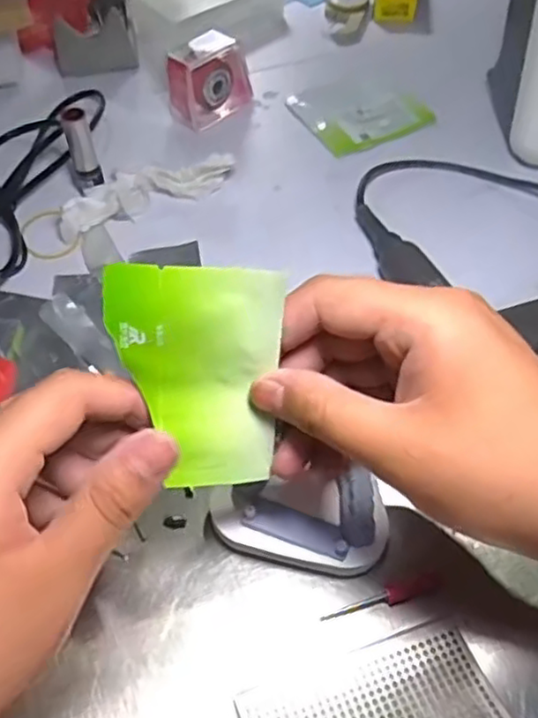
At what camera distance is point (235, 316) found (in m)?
0.255

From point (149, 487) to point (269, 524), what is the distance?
92 millimetres

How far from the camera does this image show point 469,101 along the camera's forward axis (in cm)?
52.6

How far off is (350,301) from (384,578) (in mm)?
137

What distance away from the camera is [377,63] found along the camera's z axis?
571 millimetres

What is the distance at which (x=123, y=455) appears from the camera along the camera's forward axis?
22.9 cm

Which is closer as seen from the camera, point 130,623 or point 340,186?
point 130,623

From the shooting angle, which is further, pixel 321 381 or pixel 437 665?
pixel 437 665

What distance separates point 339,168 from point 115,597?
1.080 feet

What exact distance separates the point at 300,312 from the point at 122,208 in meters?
0.245

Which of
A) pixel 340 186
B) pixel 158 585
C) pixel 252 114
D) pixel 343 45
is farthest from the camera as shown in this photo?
pixel 343 45

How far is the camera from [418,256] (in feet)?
1.335

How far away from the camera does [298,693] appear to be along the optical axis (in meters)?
0.276

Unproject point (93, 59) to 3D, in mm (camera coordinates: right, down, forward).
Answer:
(-142, -242, 556)

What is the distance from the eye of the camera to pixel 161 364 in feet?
0.847

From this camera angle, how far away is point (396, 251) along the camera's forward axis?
1.354 ft

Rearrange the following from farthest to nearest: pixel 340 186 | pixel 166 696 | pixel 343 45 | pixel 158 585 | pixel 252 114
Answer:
pixel 343 45 → pixel 252 114 → pixel 340 186 → pixel 158 585 → pixel 166 696

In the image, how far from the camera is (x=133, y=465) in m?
0.228

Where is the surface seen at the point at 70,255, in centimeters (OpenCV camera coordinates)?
(-12.8, -6.7, 44.0)

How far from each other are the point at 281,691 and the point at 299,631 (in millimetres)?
26

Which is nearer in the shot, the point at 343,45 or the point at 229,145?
the point at 229,145

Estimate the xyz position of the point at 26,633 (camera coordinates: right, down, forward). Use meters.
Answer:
(-0.073, 0.083, 0.202)

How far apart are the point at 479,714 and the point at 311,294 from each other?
0.572ft
